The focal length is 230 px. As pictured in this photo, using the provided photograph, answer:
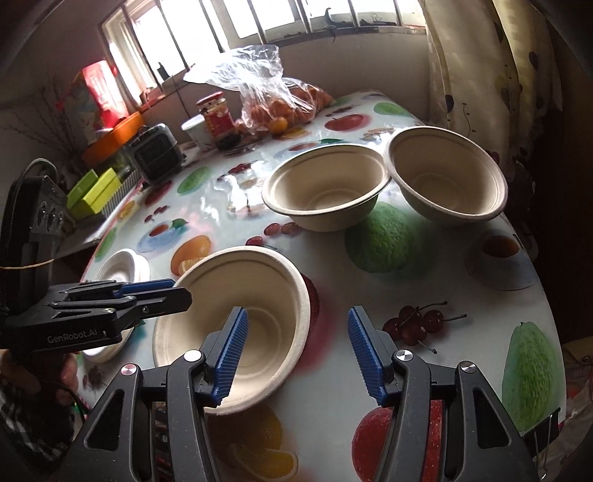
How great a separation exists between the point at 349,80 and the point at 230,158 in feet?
1.461

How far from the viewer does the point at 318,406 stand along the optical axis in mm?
132

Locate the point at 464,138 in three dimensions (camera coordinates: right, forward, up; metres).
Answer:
(0.185, 0.176, 0.124)

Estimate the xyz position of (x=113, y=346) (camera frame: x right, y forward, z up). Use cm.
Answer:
(-21.6, 18.8, -11.1)

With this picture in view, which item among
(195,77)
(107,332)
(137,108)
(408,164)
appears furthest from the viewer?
(137,108)

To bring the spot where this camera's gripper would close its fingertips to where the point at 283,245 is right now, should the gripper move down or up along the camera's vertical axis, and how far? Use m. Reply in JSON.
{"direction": "up", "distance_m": 0.044}

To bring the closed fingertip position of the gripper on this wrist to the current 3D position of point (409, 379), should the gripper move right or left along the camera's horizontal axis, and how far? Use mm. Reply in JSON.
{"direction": "right", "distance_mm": 37}

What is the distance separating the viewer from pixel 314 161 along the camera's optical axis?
0.838 feet

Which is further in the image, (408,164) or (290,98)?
(290,98)

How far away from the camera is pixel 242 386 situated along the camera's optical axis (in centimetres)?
14.5

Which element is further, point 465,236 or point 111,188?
point 111,188

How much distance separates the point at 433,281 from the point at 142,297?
8.78 inches

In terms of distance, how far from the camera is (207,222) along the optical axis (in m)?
0.304

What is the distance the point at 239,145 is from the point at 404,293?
46.4 centimetres

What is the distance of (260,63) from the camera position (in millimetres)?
405

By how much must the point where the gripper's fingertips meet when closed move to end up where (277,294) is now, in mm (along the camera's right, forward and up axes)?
(-16, 47, 3)

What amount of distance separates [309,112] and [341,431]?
522mm

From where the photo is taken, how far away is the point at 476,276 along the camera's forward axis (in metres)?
0.147

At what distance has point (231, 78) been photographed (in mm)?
409

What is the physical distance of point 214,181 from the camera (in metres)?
0.379

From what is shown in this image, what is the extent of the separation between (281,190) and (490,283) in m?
0.227

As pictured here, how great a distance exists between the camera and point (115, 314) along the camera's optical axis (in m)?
0.094

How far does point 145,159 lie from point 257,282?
0.475 m

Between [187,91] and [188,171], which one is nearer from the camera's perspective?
[188,171]

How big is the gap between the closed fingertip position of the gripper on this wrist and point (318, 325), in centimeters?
5.1

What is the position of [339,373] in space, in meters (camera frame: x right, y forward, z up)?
(0.031, 0.144, -0.087)

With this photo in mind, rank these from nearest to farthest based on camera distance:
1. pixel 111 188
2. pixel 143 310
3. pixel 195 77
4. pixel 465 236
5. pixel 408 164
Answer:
pixel 143 310 → pixel 465 236 → pixel 408 164 → pixel 195 77 → pixel 111 188
